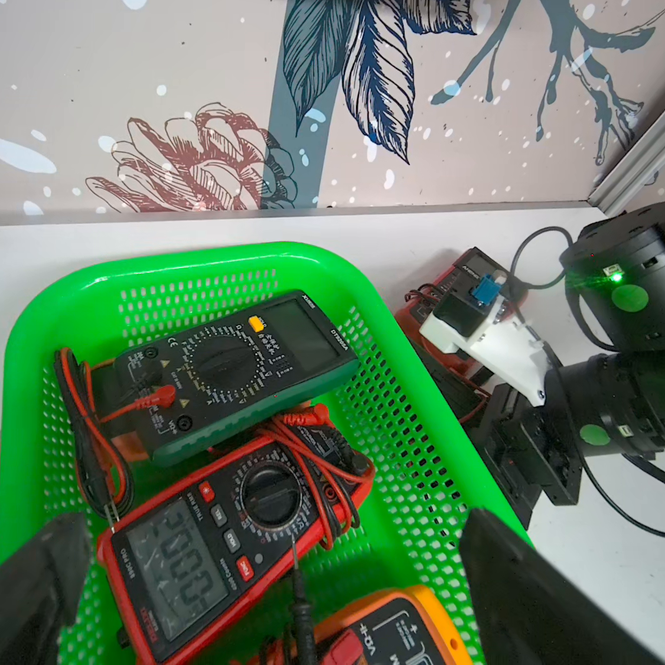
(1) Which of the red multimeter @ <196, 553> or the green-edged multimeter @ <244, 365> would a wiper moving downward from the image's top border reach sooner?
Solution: the green-edged multimeter
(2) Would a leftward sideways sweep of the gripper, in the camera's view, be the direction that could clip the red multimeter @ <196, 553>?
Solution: yes
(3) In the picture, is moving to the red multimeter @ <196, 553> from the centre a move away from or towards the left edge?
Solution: towards
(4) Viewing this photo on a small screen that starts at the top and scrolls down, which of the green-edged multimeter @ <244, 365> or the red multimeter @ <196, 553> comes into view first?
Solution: the green-edged multimeter
